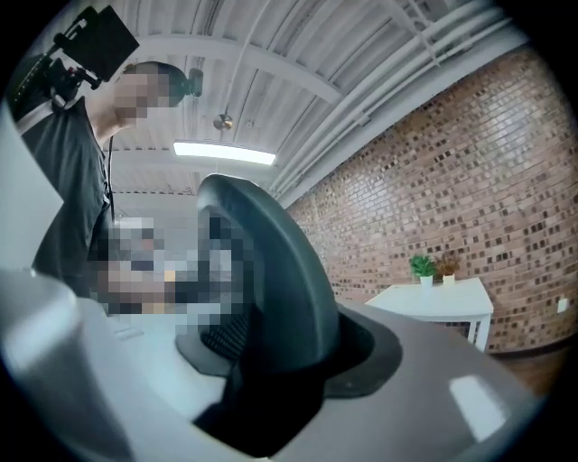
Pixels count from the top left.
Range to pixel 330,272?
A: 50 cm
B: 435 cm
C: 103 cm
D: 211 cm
D
